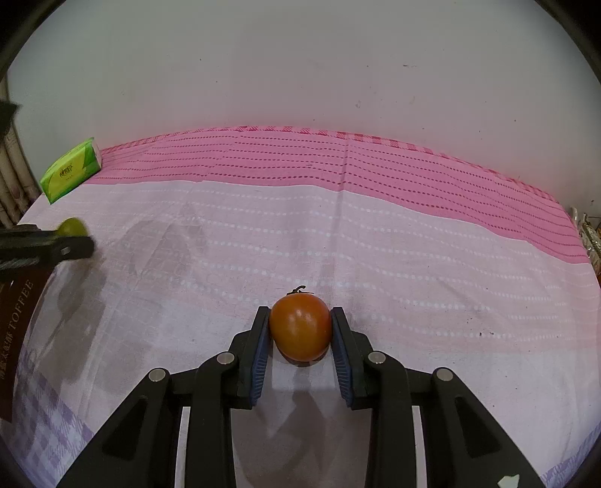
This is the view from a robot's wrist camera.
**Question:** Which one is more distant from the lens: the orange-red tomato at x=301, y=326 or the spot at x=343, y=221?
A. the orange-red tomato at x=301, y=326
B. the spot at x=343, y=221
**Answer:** B. the spot at x=343, y=221

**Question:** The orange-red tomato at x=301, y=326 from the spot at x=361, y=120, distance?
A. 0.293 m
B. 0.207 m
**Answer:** A. 0.293 m

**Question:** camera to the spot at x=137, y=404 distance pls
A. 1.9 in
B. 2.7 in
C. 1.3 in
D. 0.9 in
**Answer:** A. 1.9 in

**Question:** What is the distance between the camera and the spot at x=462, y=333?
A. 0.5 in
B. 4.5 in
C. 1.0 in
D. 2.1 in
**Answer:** B. 4.5 in

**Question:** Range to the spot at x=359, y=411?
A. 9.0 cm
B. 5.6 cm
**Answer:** A. 9.0 cm

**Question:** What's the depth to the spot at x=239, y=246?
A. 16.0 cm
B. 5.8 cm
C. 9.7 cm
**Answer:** A. 16.0 cm

